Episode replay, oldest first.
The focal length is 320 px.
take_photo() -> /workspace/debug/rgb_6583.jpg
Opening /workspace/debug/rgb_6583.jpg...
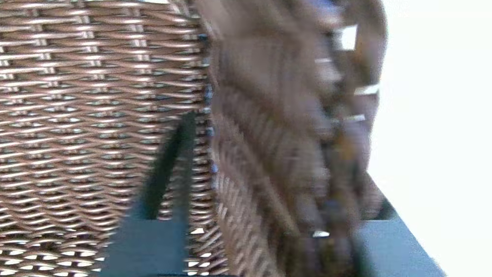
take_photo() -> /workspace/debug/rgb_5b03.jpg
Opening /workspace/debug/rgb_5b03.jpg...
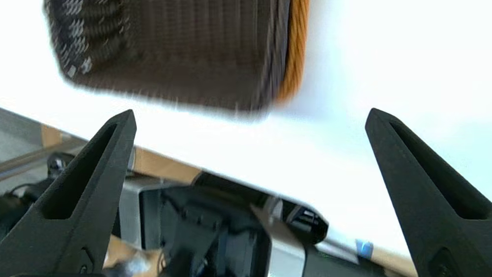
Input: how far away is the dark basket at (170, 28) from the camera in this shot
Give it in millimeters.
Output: 467 mm
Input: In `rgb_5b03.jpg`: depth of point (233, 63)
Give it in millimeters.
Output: 439 mm
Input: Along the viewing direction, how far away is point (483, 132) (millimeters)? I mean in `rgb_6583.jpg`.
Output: 222 mm
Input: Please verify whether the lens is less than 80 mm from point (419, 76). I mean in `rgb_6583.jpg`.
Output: No
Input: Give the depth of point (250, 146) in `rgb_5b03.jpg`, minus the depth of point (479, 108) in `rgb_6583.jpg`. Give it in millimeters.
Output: 274 mm
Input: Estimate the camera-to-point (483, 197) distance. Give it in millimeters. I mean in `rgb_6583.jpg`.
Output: 249 mm
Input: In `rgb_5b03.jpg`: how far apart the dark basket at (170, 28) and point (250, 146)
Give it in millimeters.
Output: 214 mm
